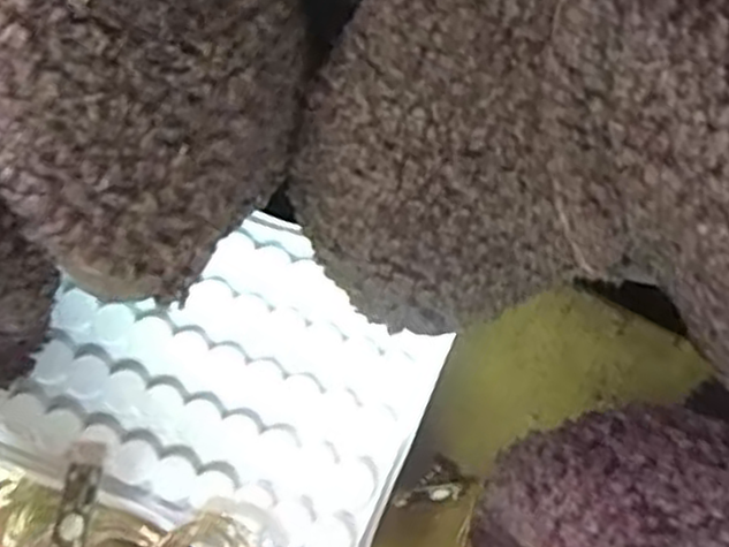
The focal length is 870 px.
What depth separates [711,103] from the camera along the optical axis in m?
0.144

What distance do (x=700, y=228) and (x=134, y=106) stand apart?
0.112 metres

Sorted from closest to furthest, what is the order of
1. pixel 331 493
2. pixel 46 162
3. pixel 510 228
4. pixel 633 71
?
pixel 633 71 < pixel 46 162 < pixel 510 228 < pixel 331 493

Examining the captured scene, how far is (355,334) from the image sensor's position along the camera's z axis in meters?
0.261

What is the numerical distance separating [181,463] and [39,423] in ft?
0.135

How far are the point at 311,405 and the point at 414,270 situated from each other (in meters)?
0.064

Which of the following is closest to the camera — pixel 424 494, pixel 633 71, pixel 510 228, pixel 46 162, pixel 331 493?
pixel 633 71

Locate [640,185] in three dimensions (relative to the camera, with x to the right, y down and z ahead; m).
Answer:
(0.052, -0.016, 0.161)

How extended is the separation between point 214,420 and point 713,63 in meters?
0.170

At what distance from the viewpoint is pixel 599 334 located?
29.5 cm

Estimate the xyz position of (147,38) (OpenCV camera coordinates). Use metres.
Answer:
(-0.041, -0.045, 0.167)

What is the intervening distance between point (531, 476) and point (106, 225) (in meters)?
0.106

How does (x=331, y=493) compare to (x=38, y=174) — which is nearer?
(x=38, y=174)

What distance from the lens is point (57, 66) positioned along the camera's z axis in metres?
0.167

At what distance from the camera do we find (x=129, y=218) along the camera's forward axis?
18.7cm

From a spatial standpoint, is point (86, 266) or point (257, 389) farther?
point (257, 389)

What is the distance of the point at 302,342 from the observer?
261mm

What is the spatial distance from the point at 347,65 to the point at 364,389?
10.4 cm

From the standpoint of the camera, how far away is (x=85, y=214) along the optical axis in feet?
0.601

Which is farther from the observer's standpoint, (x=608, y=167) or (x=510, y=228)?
(x=510, y=228)

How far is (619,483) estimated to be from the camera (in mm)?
180

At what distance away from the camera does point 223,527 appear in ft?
0.785

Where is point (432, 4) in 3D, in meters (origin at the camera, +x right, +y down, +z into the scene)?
(0.013, -0.052, 0.165)
